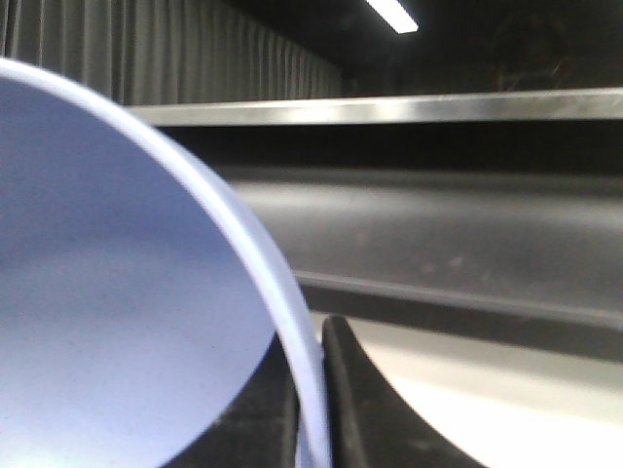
1. I'm trying to tell which is farther from the camera, point x=195, y=165 or point x=211, y=353. Tell me briefly.
Point x=211, y=353, by depth.
2. I'm trying to tell which is farther from the camera, point x=246, y=341 or point x=345, y=234. Tell me briefly.
Point x=345, y=234, by depth.
3. distance from camera to point x=188, y=261? Tell me briefly.
Roughly 145mm from the viewpoint.
4. Looking at this photo, what's the depth of point x=20, y=248? Answer in a sentence.
It's about 149mm away.
5. Guess how far point x=126, y=170 is from the lens. Tell me briefly.
Looks like 131mm.
